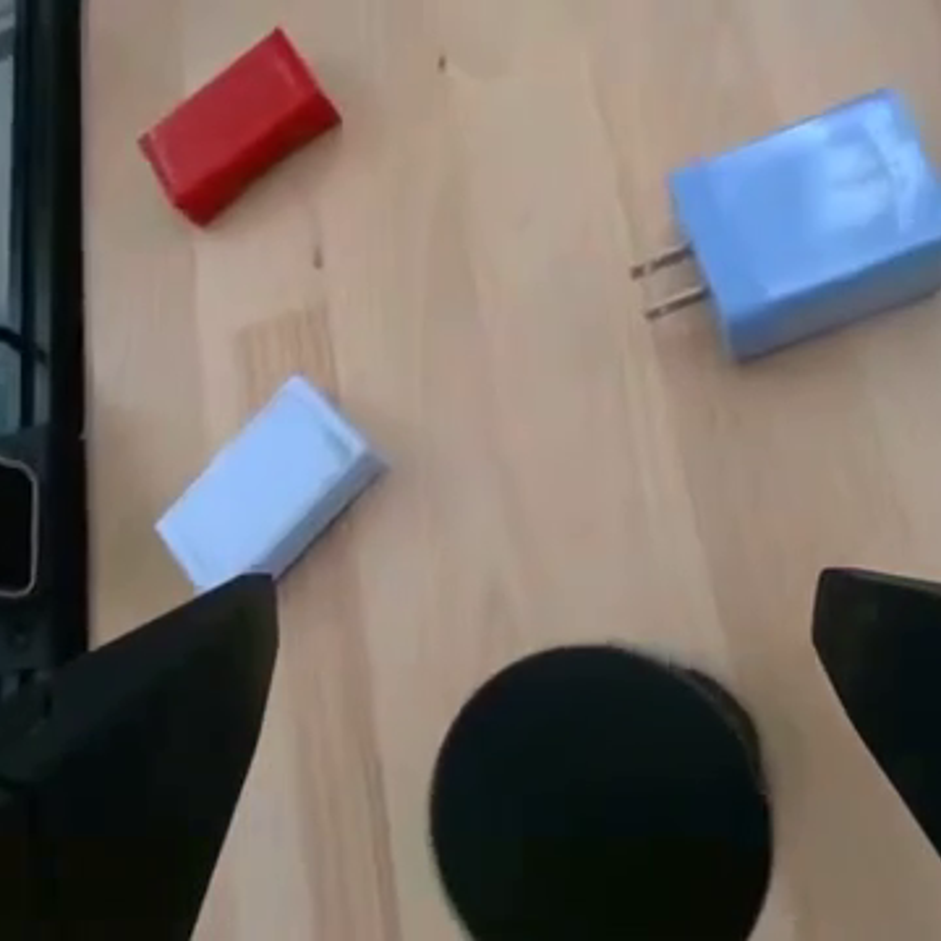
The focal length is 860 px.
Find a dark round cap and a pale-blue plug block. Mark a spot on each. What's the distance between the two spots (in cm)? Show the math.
Dark round cap: pixel (599, 814), depth ≈ 11.3 cm
Pale-blue plug block: pixel (822, 223), depth ≈ 19.6 cm
Offset in the image plane ≈ 12.0 cm
Depth offset = 19.6 - 11.3 = 8.3 cm
Distance = √(offset in the image plane² + depth offset²) = √(12.0² + 8.3²) = 14.6 cm
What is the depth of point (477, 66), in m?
0.271
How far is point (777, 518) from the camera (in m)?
0.209
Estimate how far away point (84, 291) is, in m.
0.300
